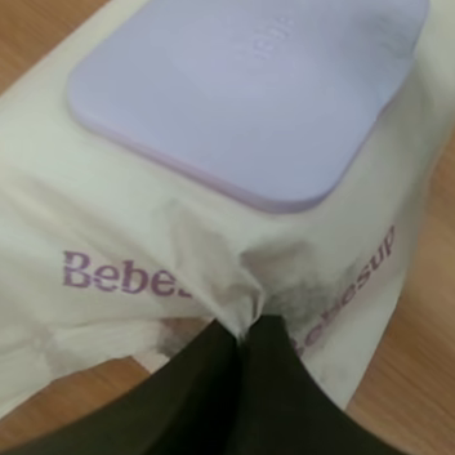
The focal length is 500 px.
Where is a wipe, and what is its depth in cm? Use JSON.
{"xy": [71, 254], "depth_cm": 11.3}
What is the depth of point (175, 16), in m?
0.135
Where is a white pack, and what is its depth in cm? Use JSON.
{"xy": [232, 177], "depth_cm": 11.2}
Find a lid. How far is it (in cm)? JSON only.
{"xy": [251, 77], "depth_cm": 12.8}
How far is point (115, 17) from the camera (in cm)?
13.7
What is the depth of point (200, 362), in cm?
9.3
